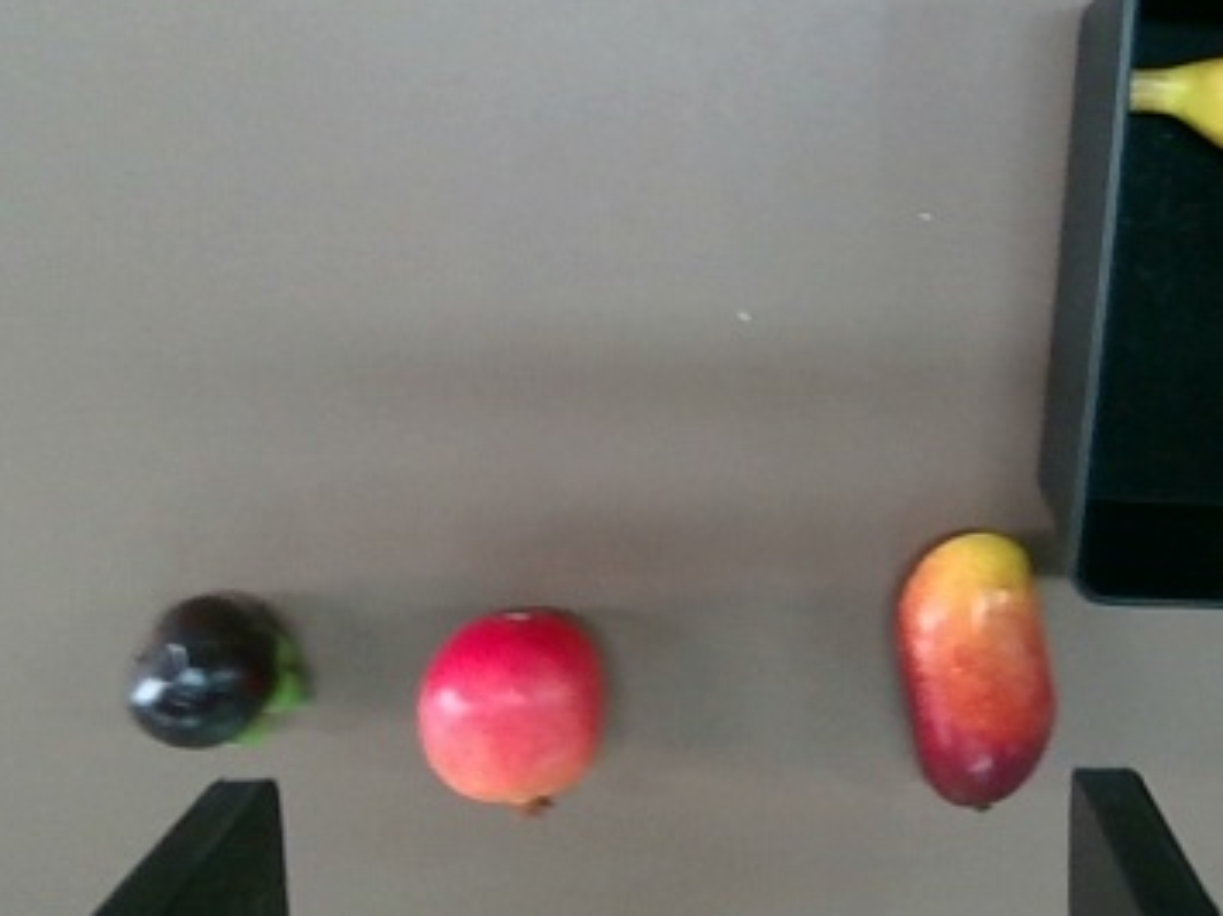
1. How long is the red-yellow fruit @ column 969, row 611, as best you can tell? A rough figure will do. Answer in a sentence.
Based on the photo, the length of the red-yellow fruit @ column 969, row 611 is estimated at 11 cm.
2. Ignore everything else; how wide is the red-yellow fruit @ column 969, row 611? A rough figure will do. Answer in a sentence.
To grasp the red-yellow fruit @ column 969, row 611, the gripper must open about 6 cm.
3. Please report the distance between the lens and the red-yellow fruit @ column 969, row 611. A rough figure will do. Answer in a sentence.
Seen from the camera, the red-yellow fruit @ column 969, row 611 lies at a depth of 56 cm.
